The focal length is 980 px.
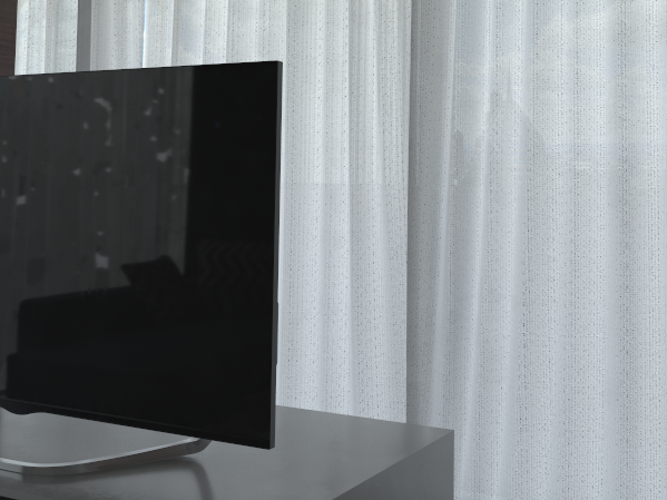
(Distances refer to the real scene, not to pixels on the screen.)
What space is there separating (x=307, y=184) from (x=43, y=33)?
54.2 inches

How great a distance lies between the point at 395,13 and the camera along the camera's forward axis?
3.15 metres

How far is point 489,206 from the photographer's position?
9.77ft

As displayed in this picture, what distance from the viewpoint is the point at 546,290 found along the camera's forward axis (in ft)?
9.63

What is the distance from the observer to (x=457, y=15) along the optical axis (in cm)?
295

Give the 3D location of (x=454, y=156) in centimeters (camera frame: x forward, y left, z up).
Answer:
(297, -37, 28)

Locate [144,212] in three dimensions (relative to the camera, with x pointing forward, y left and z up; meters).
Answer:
(1.94, 0.37, 0.07)

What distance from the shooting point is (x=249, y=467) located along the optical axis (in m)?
2.02

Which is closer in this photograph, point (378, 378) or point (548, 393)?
point (548, 393)

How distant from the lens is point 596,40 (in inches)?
112

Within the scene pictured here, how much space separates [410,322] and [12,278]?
4.55ft

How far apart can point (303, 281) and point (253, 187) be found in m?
1.53

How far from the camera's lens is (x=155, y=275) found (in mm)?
1928

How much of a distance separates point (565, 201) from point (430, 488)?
1037 millimetres

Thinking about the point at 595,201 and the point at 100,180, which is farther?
the point at 595,201

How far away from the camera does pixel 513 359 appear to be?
9.77 feet

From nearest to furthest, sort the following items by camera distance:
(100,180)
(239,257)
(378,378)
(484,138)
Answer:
(239,257)
(100,180)
(484,138)
(378,378)

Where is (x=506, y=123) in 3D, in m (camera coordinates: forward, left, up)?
(2.97, -0.52, 0.38)

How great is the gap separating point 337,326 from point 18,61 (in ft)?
5.77

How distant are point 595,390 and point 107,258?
1.56m

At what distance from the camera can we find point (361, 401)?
3.22 meters

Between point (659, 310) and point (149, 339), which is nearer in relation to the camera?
point (149, 339)

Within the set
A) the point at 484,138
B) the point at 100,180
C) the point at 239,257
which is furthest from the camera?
the point at 484,138
